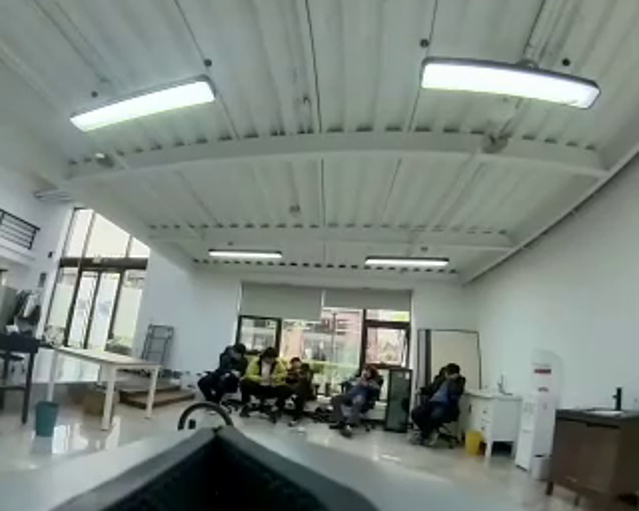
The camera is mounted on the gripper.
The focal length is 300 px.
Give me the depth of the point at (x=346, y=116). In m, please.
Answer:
Around 2.40 m.
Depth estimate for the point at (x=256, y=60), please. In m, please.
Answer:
The camera is 1.87 m from the point at (x=256, y=60).
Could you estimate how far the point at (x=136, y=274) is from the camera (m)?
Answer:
It's roughly 5.23 m from the lens.
